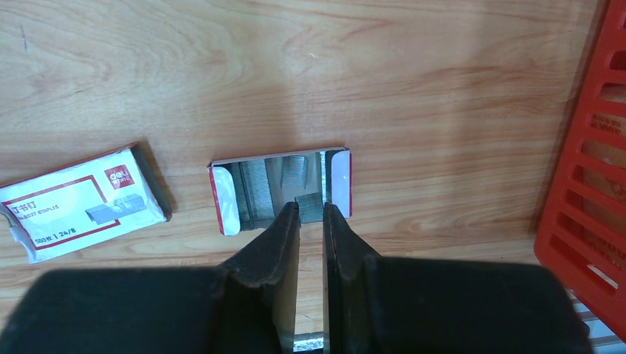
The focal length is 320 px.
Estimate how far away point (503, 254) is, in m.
0.212
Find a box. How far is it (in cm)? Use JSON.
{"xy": [257, 182], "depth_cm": 16.2}
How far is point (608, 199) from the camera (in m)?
0.151
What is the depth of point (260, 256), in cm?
8.5
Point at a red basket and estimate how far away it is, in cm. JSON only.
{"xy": [581, 239], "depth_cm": 16.6}
